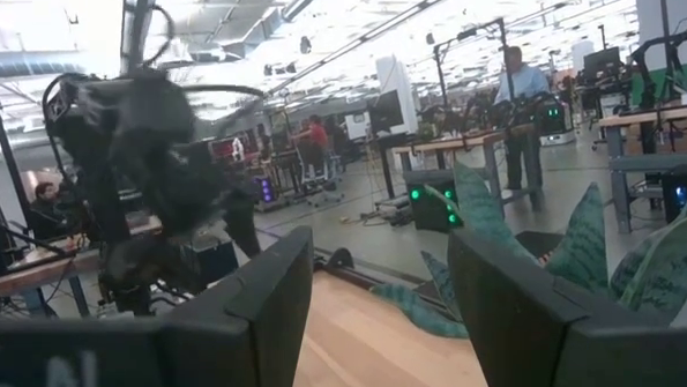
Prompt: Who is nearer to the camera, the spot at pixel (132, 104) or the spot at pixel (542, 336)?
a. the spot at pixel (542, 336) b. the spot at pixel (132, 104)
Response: a

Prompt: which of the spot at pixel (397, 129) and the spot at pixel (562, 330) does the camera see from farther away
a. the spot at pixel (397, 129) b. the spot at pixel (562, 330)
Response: a

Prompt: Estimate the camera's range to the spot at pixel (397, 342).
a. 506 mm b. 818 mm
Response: a

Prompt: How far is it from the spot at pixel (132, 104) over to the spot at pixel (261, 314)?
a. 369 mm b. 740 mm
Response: a

